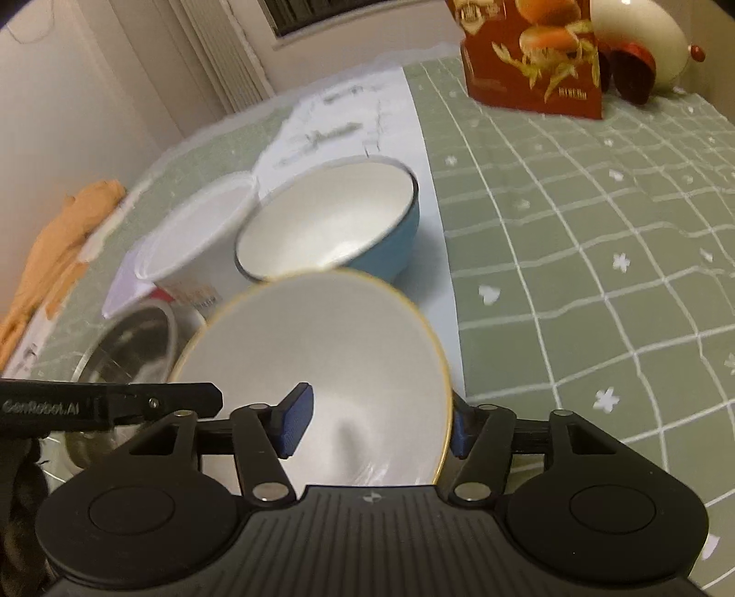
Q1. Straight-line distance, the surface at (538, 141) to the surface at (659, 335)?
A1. 0.27 metres

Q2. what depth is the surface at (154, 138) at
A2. 1.39 metres

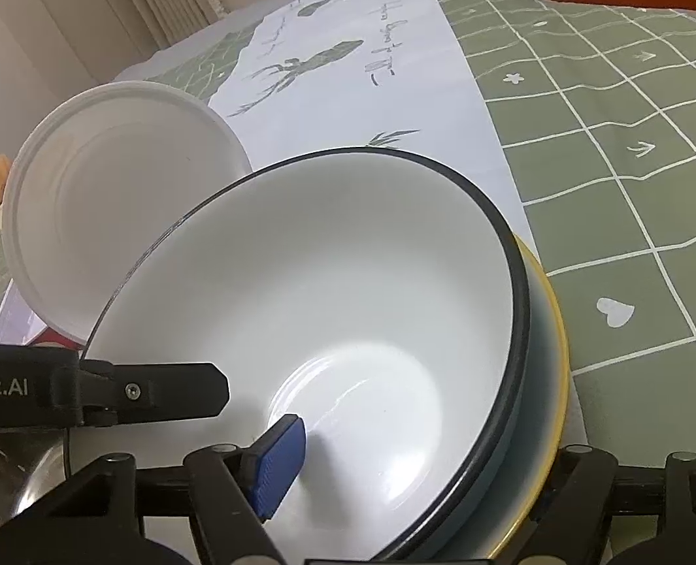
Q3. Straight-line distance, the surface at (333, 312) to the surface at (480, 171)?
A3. 0.13 metres

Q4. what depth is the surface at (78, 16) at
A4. 1.60 metres

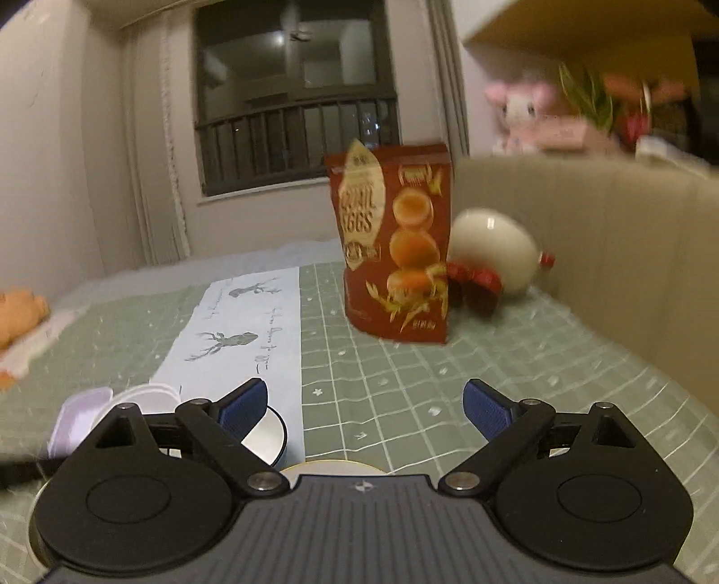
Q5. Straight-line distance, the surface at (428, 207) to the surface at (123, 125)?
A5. 2.43 metres

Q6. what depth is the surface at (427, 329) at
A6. 0.59 metres

